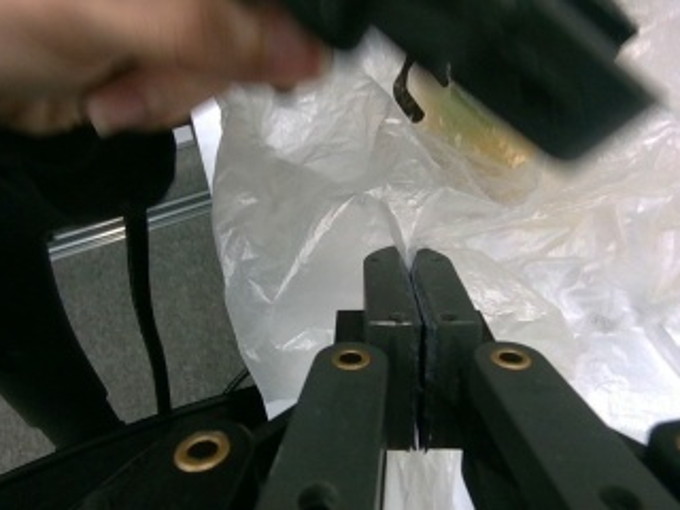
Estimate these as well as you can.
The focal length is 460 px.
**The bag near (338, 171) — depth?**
23.7 cm

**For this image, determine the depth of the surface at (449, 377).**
7.9 cm

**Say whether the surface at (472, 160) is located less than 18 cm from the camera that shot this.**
No

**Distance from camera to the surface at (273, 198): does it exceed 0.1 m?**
Yes

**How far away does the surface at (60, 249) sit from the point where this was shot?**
140.5 cm

